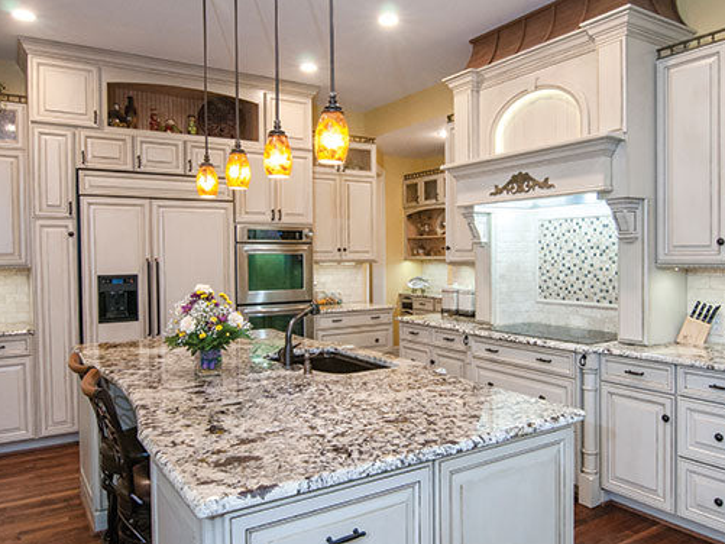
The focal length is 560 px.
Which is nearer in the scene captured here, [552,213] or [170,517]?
[170,517]

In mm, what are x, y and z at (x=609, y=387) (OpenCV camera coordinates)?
(1434, 667, 3197)

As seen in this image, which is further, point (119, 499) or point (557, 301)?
point (557, 301)

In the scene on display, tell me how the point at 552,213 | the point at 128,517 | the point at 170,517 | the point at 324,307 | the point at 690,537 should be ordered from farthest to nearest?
the point at 324,307
the point at 552,213
the point at 690,537
the point at 128,517
the point at 170,517

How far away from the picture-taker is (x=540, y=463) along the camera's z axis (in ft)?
6.04

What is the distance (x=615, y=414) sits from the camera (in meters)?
3.17

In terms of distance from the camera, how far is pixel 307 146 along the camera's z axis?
17.8 feet

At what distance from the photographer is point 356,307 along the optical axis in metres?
5.74

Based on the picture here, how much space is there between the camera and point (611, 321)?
3.84 metres

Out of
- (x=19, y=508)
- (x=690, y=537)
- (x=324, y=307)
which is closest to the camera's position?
(x=690, y=537)

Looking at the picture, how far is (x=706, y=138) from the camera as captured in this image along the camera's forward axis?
3.02 meters

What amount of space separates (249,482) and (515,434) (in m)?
0.83

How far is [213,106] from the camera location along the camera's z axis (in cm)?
529

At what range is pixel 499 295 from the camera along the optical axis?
14.1 feet

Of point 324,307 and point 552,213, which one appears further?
point 324,307

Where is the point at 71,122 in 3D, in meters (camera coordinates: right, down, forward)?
(-2.28, -1.17, 4.43)

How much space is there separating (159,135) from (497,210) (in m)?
2.86

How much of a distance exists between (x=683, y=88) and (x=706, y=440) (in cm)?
191

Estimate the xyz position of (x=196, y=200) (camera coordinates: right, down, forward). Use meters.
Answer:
(-1.44, -0.62, 4.85)

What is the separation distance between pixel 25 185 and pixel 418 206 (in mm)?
4202

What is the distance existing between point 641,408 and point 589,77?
1958 millimetres

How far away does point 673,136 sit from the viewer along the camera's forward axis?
3.18 metres

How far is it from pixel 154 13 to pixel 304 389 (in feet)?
9.72
